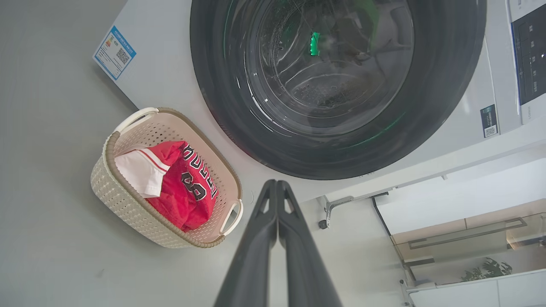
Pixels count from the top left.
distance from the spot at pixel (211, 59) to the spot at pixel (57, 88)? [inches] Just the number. 12.5
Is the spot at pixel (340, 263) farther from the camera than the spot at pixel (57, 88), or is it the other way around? spot at pixel (340, 263)
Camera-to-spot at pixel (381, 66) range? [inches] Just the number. 14.2
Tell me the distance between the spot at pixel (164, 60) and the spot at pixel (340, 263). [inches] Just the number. 52.1
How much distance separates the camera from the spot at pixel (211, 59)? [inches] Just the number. 14.6
